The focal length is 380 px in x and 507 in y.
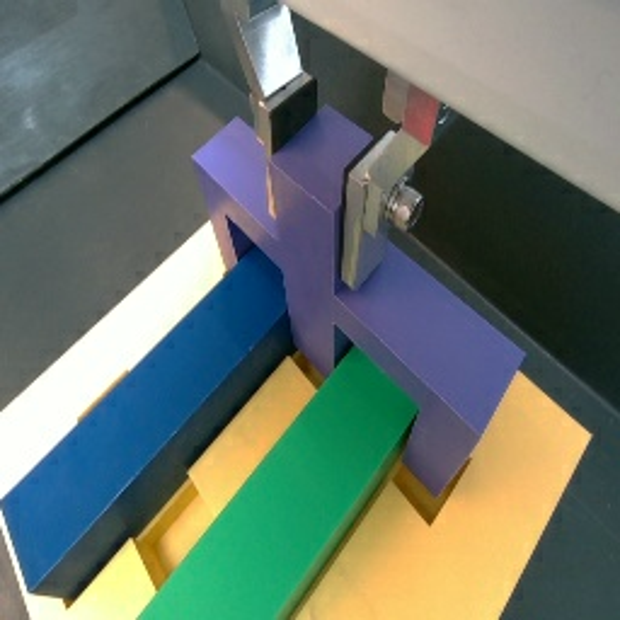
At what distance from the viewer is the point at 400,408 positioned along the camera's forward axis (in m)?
0.17

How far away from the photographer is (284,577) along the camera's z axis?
14.0cm

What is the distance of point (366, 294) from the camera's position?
147 mm

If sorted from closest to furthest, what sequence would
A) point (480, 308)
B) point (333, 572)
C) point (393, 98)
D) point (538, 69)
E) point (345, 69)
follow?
point (538, 69), point (393, 98), point (333, 572), point (480, 308), point (345, 69)

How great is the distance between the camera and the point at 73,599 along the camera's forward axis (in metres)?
0.17

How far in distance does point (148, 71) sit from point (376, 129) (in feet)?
0.90

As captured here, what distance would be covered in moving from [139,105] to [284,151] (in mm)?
359

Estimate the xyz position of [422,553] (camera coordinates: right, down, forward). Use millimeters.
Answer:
(53, 81, 166)

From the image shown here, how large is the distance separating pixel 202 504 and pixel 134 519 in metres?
0.04

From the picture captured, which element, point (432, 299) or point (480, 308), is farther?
point (480, 308)

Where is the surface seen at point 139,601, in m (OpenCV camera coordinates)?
(-0.073, 0.098, 0.167)

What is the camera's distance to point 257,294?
199mm

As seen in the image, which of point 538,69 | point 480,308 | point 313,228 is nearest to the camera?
point 538,69

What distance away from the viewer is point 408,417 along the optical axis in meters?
0.16

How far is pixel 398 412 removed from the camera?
164 mm

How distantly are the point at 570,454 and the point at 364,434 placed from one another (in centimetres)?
10.3

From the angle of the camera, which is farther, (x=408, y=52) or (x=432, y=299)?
(x=432, y=299)

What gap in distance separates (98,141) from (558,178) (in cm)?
41.4

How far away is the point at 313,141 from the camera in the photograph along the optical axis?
13.4 centimetres

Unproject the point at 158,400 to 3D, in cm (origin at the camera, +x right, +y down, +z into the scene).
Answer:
(-6.8, 3.2, 17.7)

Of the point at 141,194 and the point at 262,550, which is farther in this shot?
the point at 141,194

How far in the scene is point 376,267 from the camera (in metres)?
0.15

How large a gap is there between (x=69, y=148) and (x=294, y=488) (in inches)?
15.34
